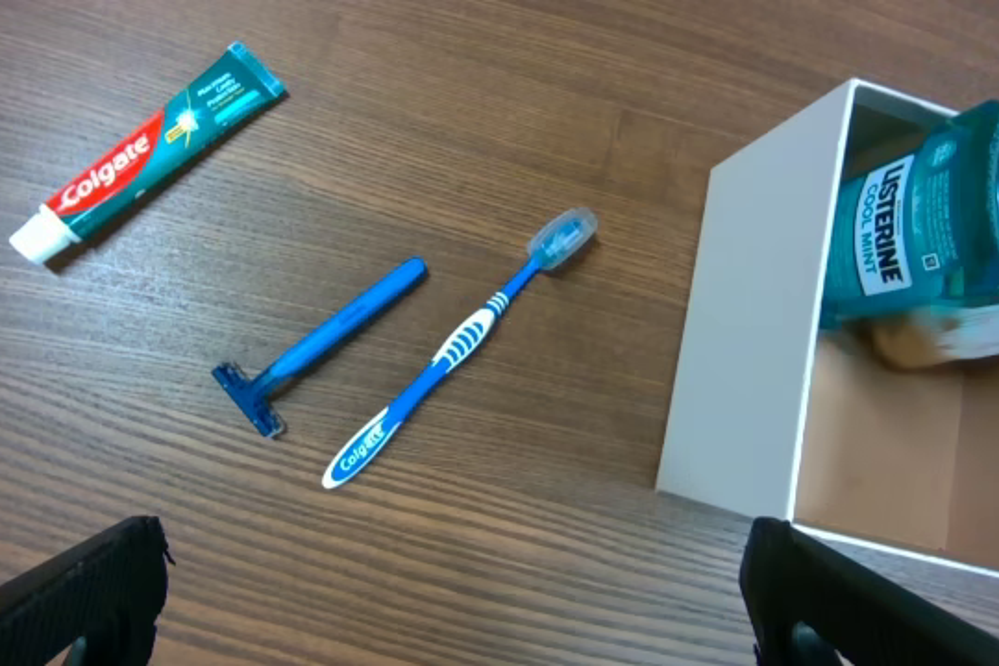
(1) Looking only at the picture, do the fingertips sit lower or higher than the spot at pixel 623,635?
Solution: In the picture, the fingertips appear higher than the spot at pixel 623,635.
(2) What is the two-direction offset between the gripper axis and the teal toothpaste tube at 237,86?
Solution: Correction is 10.9 cm to the left and 5.3 cm up.
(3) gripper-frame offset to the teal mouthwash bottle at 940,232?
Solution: Shift 17.1 cm to the right, 1.3 cm up and 13.3 cm forward.
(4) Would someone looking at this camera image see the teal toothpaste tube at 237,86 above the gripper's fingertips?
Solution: Yes.
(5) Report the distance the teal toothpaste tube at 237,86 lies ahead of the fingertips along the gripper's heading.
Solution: Around 24.8 cm to go.
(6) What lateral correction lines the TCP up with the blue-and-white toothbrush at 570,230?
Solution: Maybe 5.7 cm to the right.
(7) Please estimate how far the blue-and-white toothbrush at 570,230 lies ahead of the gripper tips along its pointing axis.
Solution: 22.6 cm forward.
